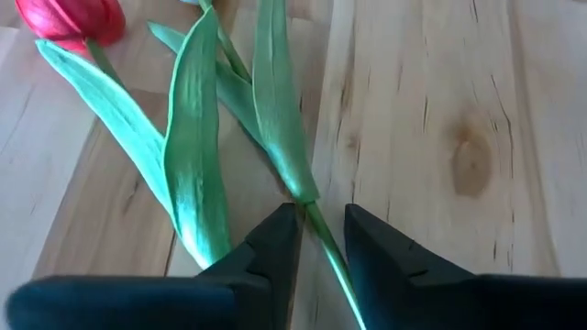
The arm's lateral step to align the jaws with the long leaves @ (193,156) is 40 millimetres left.
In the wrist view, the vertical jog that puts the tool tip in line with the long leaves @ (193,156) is 28 millimetres up.
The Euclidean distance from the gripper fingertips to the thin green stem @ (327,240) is 19 millimetres.
